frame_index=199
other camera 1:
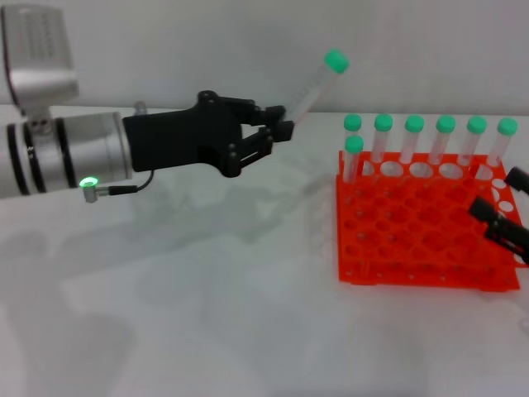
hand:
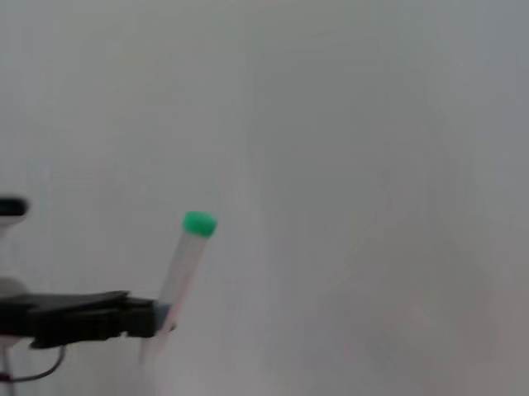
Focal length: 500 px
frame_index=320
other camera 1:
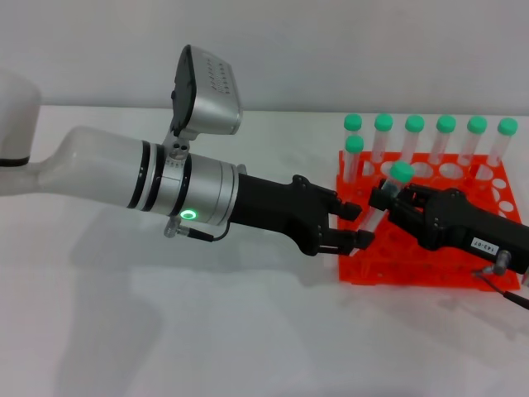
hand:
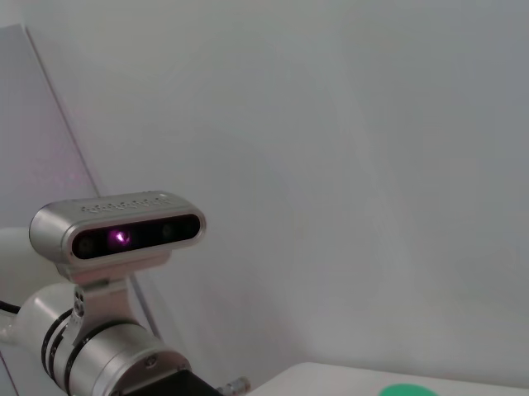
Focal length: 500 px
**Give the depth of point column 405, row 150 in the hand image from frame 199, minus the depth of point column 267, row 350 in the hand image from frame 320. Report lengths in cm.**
-50.2 cm

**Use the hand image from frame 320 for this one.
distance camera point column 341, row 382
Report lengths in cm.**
75.0 cm

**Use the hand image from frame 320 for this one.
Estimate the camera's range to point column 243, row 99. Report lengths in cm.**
74.1 cm

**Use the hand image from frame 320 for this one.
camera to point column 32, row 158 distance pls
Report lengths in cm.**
109.6 cm

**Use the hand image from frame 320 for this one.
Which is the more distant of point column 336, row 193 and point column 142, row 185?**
point column 142, row 185

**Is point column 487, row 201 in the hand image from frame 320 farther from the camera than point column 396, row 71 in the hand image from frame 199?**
yes

